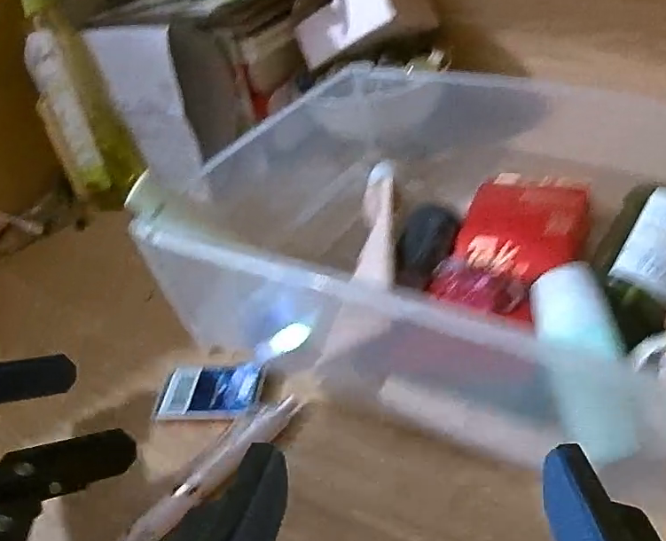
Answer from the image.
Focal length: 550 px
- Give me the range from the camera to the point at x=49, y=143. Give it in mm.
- Depth: 489 mm.
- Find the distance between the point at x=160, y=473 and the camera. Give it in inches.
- That's 8.4 in.
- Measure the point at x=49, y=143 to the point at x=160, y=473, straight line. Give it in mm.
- approx 409 mm
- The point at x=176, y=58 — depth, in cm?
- Roughly 31.3 cm from the viewpoint.
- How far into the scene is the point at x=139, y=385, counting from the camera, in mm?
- I'd say 258 mm.
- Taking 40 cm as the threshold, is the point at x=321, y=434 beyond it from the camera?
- No.
